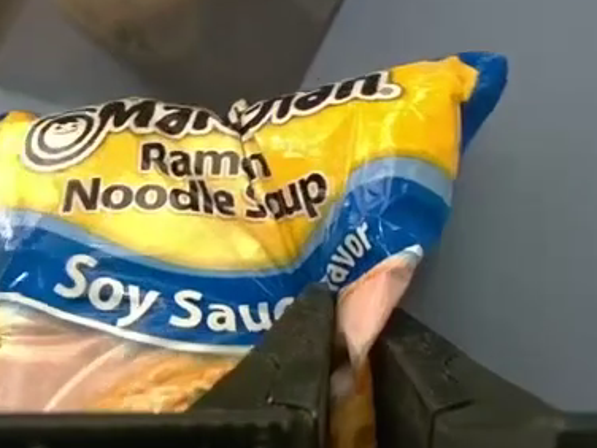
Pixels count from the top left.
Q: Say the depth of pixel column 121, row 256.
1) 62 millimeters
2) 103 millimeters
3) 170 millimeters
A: 2
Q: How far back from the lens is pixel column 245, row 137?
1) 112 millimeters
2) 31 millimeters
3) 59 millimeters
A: 1
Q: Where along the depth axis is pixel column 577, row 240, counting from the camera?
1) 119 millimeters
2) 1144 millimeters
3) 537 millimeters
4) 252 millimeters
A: 1
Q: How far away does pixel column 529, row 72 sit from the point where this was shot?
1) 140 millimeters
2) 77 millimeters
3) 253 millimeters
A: 1
